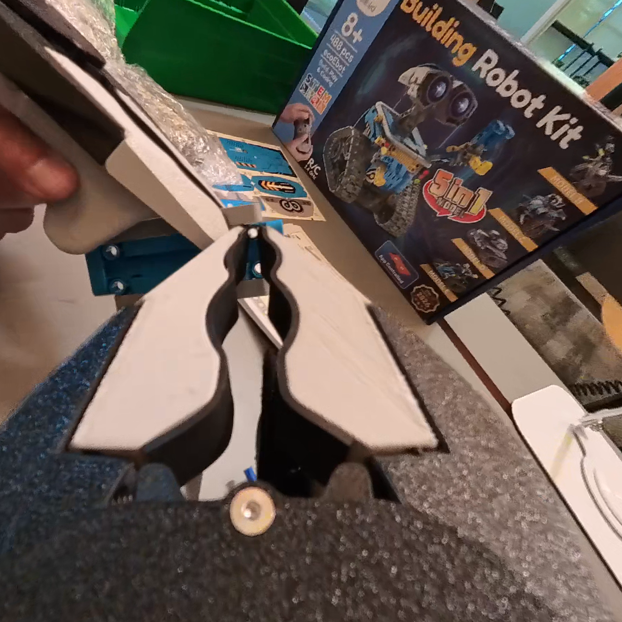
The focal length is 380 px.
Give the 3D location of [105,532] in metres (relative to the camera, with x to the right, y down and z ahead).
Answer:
(-0.027, 0.028, 0.049)

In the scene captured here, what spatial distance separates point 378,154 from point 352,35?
127mm

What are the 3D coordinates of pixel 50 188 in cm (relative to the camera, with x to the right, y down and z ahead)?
(-9.6, -4.6, 12.2)

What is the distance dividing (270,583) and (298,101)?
0.496 metres

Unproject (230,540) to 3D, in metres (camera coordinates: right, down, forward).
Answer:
(-0.011, 0.029, 0.052)

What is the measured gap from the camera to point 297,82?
0.437m

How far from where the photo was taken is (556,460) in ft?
1.406

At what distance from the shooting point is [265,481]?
0.718 feet

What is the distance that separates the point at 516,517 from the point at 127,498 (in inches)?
2.28

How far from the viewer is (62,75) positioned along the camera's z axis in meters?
0.100

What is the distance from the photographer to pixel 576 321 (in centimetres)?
311.2

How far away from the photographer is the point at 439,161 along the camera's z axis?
36.9 centimetres

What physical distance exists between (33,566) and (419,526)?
4.9cm

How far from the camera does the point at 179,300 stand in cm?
9.3

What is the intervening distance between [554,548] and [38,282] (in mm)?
243

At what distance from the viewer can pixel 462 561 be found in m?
0.054

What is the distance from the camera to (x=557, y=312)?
2986 millimetres

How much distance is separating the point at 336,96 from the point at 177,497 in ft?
1.477
